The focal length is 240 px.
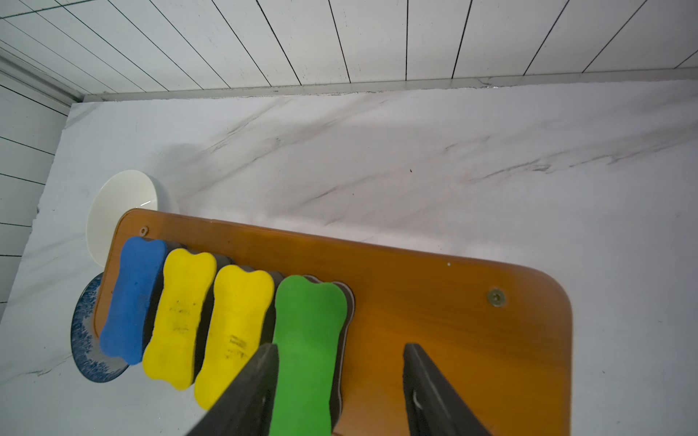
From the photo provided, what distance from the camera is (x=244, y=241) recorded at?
0.165 m

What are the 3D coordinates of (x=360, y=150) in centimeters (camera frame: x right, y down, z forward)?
(2.6, -8.3, 32.1)

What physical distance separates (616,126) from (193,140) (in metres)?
0.547

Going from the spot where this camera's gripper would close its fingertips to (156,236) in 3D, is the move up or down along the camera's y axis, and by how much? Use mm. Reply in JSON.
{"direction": "up", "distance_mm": 38}

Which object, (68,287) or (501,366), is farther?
(68,287)

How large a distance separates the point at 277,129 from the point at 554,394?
371 millimetres

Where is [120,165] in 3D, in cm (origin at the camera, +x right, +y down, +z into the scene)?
(-38.5, -8.6, 42.9)

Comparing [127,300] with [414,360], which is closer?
[414,360]

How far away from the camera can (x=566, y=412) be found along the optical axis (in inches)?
4.21

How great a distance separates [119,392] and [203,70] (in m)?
0.448

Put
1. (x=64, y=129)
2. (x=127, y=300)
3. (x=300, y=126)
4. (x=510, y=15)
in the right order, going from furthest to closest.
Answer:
(x=64, y=129) > (x=300, y=126) > (x=510, y=15) > (x=127, y=300)

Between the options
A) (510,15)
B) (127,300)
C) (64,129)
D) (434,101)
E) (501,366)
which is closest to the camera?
(501,366)

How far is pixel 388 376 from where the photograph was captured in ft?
0.411

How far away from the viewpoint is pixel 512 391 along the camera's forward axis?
0.113 metres

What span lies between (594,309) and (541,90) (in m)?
0.224

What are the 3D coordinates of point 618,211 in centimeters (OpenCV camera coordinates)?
(27.1, -0.6, 23.7)

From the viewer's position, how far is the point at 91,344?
12.29 inches

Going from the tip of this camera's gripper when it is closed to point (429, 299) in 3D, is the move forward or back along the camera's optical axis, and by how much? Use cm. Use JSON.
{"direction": "forward", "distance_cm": 3.4}

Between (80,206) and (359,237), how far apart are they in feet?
1.665

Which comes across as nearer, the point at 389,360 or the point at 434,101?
the point at 389,360

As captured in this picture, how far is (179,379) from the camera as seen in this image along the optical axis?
0.447 feet

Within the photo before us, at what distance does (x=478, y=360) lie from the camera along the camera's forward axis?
0.389 feet

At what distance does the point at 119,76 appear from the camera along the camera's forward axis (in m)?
0.426

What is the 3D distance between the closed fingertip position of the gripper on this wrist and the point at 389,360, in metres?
0.044

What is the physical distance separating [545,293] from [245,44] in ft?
1.280

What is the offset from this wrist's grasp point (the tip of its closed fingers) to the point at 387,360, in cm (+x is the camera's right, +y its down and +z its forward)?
(2.4, 1.8, 3.1)

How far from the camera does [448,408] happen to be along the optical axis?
2.50 inches
